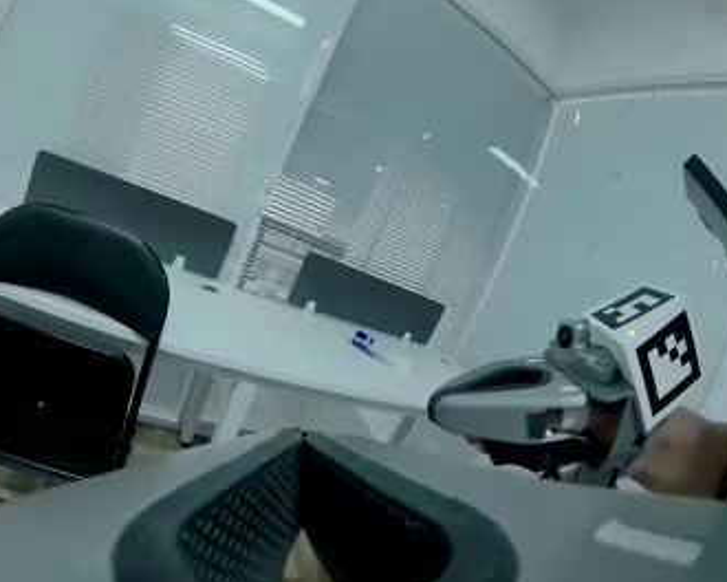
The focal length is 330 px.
The camera depth at the chair at (47, 356) is 1.6 ft.
Measured from the camera, the point at (258, 270) is 4.2 ft away.
From where the picture was taken, the point at (571, 175) is about 5.1 ft away.
distance from the point at (571, 175) to the chair at (47, 356) is roughly 7.0 ft
Between the point at (384, 199) and the point at (31, 173), the one that comes first in depth is the point at (31, 173).
Between the point at (219, 177) and the point at (529, 84), the greater distance from the camera belongs to the point at (529, 84).
